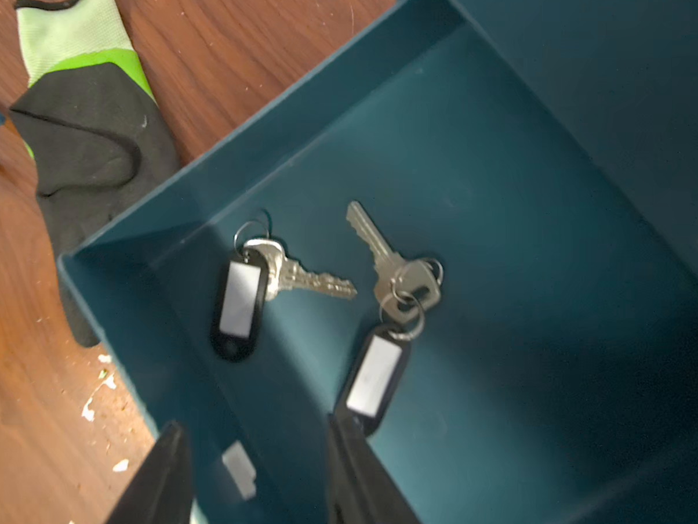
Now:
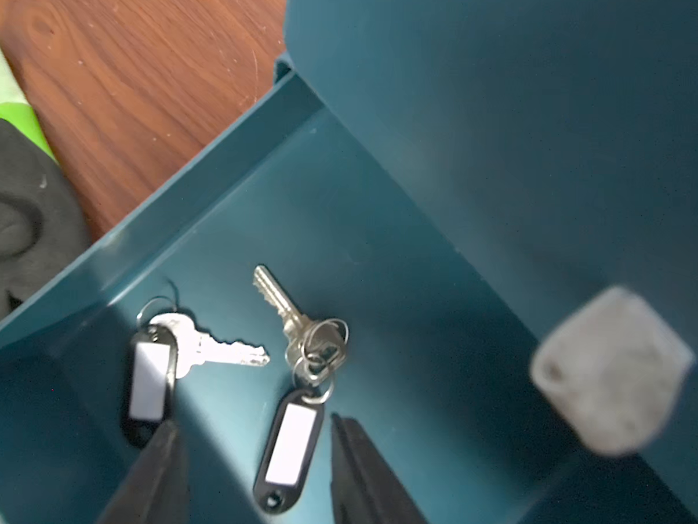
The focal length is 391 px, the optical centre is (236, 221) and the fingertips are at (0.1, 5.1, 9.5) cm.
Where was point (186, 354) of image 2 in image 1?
[275, 279]
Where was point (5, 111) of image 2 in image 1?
[114, 56]
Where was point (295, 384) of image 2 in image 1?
[382, 319]
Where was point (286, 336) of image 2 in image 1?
[377, 272]
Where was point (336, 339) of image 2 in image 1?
[429, 280]
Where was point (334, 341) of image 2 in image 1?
[427, 281]
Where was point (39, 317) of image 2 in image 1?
[142, 223]
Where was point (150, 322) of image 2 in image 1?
[244, 245]
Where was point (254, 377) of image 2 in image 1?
[341, 307]
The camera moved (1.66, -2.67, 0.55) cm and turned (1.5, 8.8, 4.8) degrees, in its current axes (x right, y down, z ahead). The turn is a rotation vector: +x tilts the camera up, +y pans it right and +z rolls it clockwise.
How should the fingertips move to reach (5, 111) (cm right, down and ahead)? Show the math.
In image 1: (114, 56)
Lens distortion: small, but non-square pixels can throw off triangulation
Depth ~ 26.5 cm
Right of the camera ~ -15.8 cm
Down from the camera ~ -7.0 cm
Offset = (right, down, depth) - fingertips = (-15.8, -7.0, 26.5) - (0.1, 5.1, 9.5) = (-15.9, -12.1, 17.0) cm
Between the fingers? no
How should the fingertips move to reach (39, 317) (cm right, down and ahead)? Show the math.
In image 1: (142, 223)
Lens distortion: small, but non-square pixels can throw off triangulation
Depth ~ 14.3 cm
Right of the camera ~ -7.3 cm
Down from the camera ~ 3.3 cm
Offset = (right, down, depth) - fingertips = (-7.3, 3.3, 14.3) - (0.1, 5.1, 9.5) = (-7.4, -1.8, 4.8) cm
Between the fingers? no
